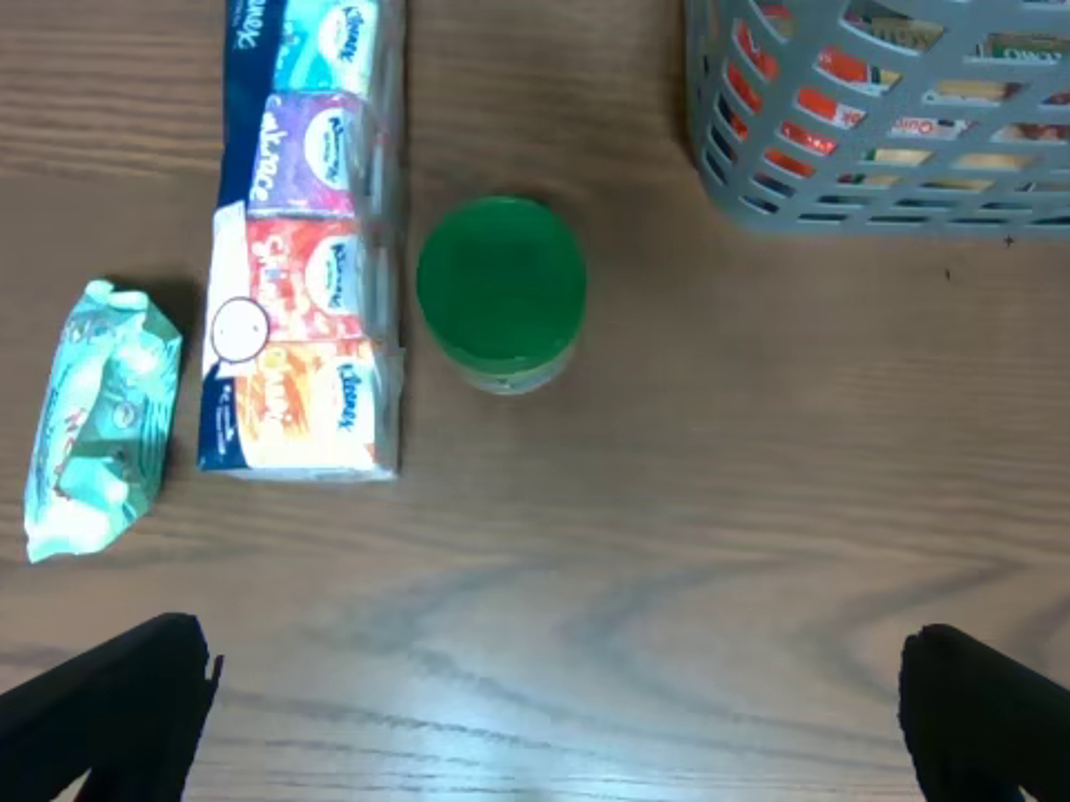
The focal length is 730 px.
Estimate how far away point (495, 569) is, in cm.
34.2
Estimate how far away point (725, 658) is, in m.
0.339
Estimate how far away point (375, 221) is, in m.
0.326
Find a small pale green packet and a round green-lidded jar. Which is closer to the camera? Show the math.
Small pale green packet: pixel (101, 419), depth ~ 30.8 cm
Round green-lidded jar: pixel (502, 290), depth ~ 27.6 cm
Depths: 27.6 < 30.8
Closer to the camera: round green-lidded jar
